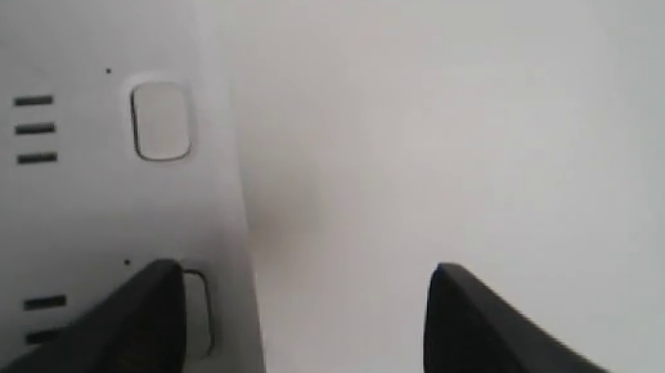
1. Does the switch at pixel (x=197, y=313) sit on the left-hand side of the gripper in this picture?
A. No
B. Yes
B. Yes
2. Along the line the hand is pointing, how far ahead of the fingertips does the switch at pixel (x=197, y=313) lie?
0.007 m.
